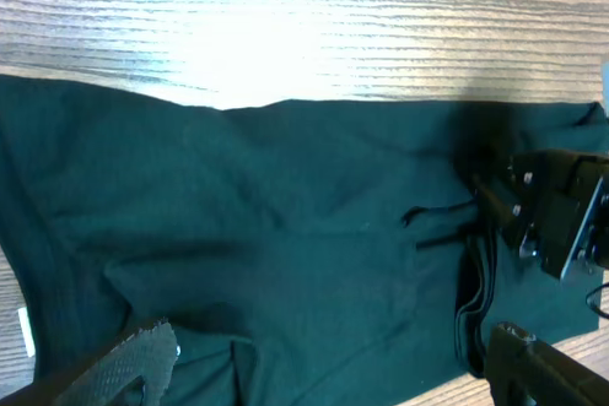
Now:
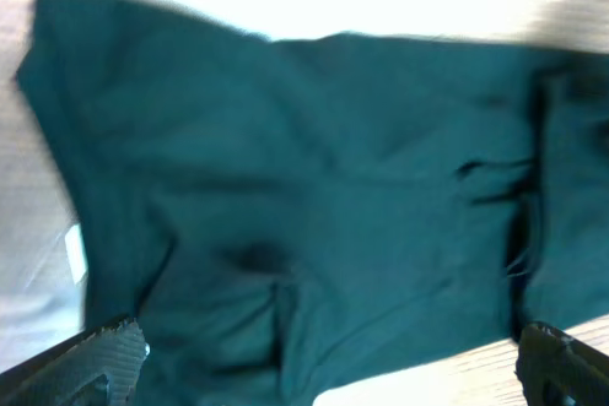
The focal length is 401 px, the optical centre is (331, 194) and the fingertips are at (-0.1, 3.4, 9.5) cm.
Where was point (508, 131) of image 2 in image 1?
[445, 179]
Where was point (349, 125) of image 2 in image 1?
[295, 185]
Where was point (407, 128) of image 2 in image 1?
[350, 183]
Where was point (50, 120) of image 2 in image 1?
out of view
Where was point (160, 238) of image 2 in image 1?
[114, 309]
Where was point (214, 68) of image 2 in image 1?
[161, 140]
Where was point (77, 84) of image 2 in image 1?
[25, 169]
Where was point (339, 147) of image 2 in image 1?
[286, 207]
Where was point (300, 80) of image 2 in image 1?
[245, 146]
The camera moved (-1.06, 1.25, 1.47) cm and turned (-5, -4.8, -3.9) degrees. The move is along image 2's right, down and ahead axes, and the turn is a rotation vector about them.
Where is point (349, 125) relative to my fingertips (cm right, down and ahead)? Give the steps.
Match in image 1: (295, 185)
Lens distortion: small
Without the rotation = (295, 185) rotated by (5, 4.8, 3.9) degrees = (330, 149)
Disparity in y = 149 - 125 = 24 px
Pixels from centre = 149 - 194 = -45 px
Depth = (focal length × move down - pixels from centre × move ahead) / disparity = (401 × 1.25 - (-45) × 1.47) / 24 = (501.25 - (-66.15)) / 24 = 567.4 / 24 = 23.6 cm
Right of the camera = (x - centre x) × depth / focal length = (349 - 331) × 23.6 / 401 = 1.1 cm
Down from the camera = (y - centre y) × depth / focal length = (125 - 194) × 23.6 / 401 = -4.1 cm
Offset = (right, down, depth) - fingertips = (1.1, -4.1, 23.6) - (-0.1, 3.4, 9.5) = (1.2, -7.5, 14.1) cm
Is that point where the fingertips would close? no
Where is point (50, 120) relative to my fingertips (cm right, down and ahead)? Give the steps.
Match in image 1: out of view, so can't triangulate
Depth ≈ 18.8 cm
Right of the camera ≈ -13.4 cm
Down from the camera ≈ -3.5 cm
Offset = (right, down, depth) - fingertips = (-13.4, -3.5, 18.8) - (-0.1, 3.4, 9.5) = (-13.3, -6.9, 9.3) cm
Is that point where the fingertips would close? no
